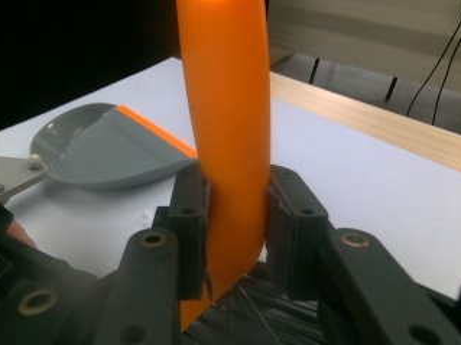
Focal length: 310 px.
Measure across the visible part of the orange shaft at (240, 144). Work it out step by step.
Physical span: about 2.1 cm
Edge pixels: (198, 148), (269, 142)
Span in the image = sqrt((269 - 198)^2 + (148 - 142)^2) = 71 px
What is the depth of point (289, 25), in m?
1.513
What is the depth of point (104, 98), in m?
0.484
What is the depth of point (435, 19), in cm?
108.3
